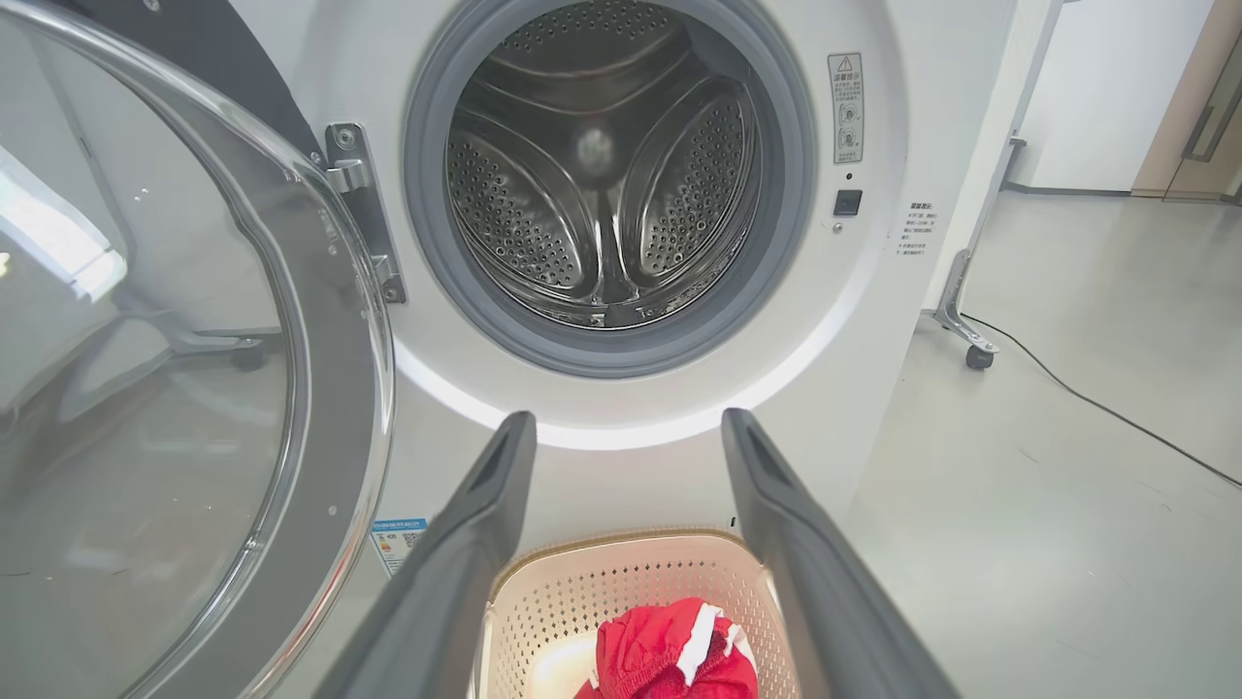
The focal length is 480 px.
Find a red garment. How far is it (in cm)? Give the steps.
Pixel: (648, 639)
Opposite edges: (596, 648), (748, 648)
Size in pixels = 748 - 596 = 152 px
Real size ≈ 13.9 cm
Distance from the camera = focal length · real size / size in pixels = 480 · 13.9 / 152 = 43.9 cm
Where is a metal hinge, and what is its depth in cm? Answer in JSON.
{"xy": [351, 178], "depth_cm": 32.4}
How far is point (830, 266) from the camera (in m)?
0.419
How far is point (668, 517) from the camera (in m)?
0.542
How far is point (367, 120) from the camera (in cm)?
32.5
